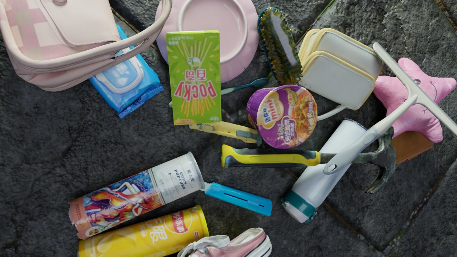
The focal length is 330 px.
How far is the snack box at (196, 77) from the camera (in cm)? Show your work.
Opposite edges: (192, 31), (198, 123)
Actual size across the view ≈ 15.7 cm
Size in pixels = √((198 − 192)² + (123 − 31)²) = 92 px
Depth = focal length × actual size / size in pixels = 330 × 15.7 / 92 = 56.3 cm
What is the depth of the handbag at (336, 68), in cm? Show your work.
Opposite edges: (323, 28), (323, 119)
Actual size across the view ≈ 17.9 cm
Size in pixels = 119 − 28 = 91 px
Depth = focal length × actual size / size in pixels = 330 × 17.9 / 91 = 64.9 cm
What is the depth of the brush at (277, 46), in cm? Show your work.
Opposite edges: (267, 7), (291, 84)
Actual size across the view ≈ 14.6 cm
Size in pixels = √((291 − 267)² + (84 − 7)²) = 81 px
Depth = focal length × actual size / size in pixels = 330 × 14.6 / 81 = 59.5 cm
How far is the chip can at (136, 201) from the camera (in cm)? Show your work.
Opposite edges: (71, 222), (199, 168)
Actual size across the view ≈ 23.6 cm
Size in pixels = √((199 − 71)² + (222 − 168)²) = 139 px
Depth = focal length × actual size / size in pixels = 330 × 23.6 / 139 = 56.0 cm
